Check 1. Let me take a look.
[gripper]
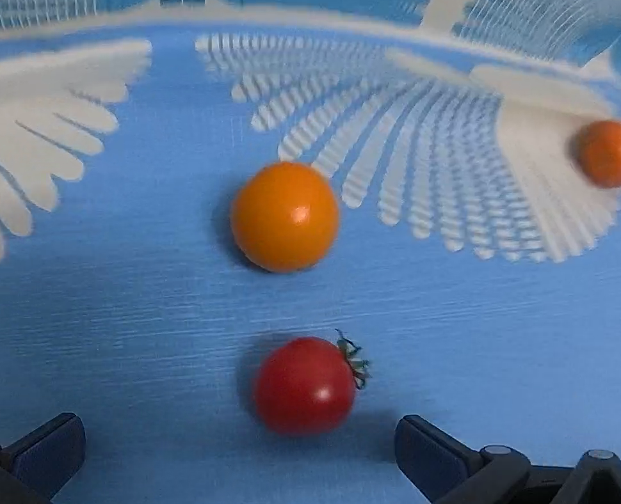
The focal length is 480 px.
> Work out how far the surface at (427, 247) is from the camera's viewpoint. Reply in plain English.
The z-distance from the camera to the surface at (427, 247) is 191 mm.
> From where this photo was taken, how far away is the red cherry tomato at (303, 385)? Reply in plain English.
Looking through the camera, the red cherry tomato at (303, 385) is about 136 mm away.
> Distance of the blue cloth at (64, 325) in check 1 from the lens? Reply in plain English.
The range from the camera to the blue cloth at (64, 325) in check 1 is 148 mm.
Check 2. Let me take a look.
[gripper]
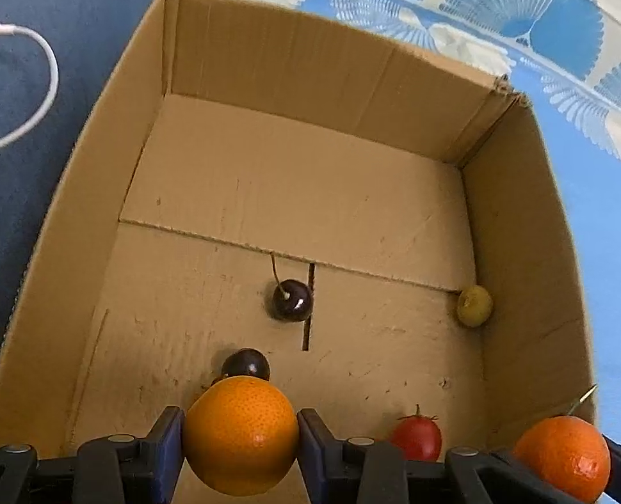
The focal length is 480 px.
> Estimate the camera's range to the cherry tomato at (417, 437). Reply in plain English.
Relative to the camera, the cherry tomato at (417, 437) sits at a depth of 255 mm.
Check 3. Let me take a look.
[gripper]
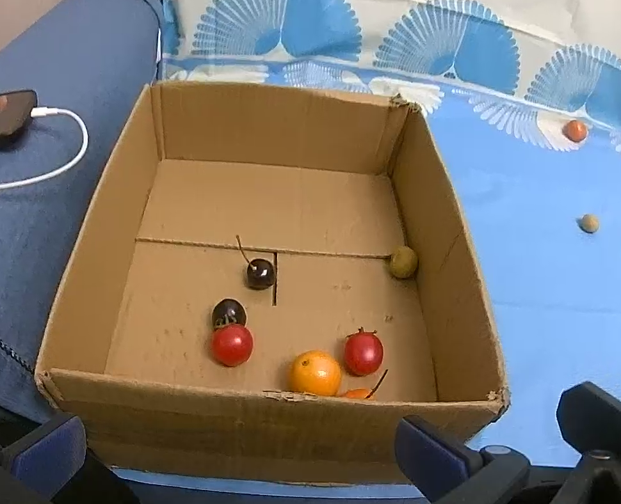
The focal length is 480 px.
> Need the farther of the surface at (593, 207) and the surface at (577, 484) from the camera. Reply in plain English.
Between the surface at (593, 207) and the surface at (577, 484), the one lying at greater depth is the surface at (593, 207).
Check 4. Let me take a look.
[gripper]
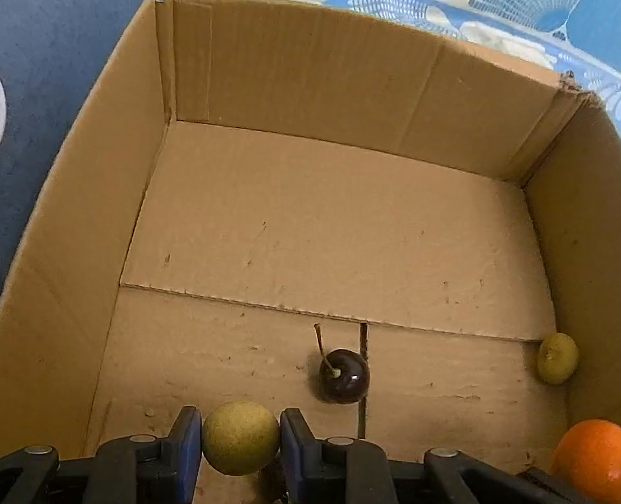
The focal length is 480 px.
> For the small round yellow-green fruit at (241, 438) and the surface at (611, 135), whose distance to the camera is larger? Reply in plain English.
Measured from the camera, the farther of the small round yellow-green fruit at (241, 438) and the surface at (611, 135) is the surface at (611, 135).
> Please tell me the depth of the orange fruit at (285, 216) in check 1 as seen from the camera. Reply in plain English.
Relative to the camera, the orange fruit at (285, 216) in check 1 sits at a depth of 154 mm.
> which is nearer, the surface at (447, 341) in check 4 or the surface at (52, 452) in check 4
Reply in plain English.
Weighing the surface at (447, 341) in check 4 against the surface at (52, 452) in check 4 for camera distance, the nearer is the surface at (52, 452) in check 4.
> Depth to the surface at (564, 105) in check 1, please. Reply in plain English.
Judging by eye, the surface at (564, 105) in check 1 is 256 mm from the camera.
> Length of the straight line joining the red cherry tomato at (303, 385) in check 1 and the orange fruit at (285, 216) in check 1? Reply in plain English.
The red cherry tomato at (303, 385) in check 1 and the orange fruit at (285, 216) in check 1 are 54 mm apart.
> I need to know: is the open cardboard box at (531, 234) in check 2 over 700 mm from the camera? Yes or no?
No
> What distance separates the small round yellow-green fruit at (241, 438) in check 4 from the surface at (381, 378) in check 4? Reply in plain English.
The straight-line distance between the small round yellow-green fruit at (241, 438) in check 4 and the surface at (381, 378) in check 4 is 133 mm.
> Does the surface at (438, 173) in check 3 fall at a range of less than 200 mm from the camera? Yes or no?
No
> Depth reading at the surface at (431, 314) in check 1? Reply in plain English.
The surface at (431, 314) in check 1 sits 178 mm from the camera.
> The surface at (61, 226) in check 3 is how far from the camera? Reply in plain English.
The picture puts the surface at (61, 226) in check 3 at a depth of 349 mm.
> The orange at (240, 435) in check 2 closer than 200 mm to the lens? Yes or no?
Yes
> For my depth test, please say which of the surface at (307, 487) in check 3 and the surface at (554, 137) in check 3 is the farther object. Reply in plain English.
Given the surface at (307, 487) in check 3 and the surface at (554, 137) in check 3, the farther one from the lens is the surface at (554, 137) in check 3.
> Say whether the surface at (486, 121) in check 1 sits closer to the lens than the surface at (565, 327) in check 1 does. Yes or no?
No
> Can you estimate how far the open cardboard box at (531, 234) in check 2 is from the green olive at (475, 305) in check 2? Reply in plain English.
As the crow flies, the green olive at (475, 305) in check 2 to the open cardboard box at (531, 234) in check 2 is 64 mm.
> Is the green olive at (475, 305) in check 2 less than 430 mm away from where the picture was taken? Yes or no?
Yes
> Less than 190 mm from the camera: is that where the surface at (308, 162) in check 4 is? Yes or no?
No
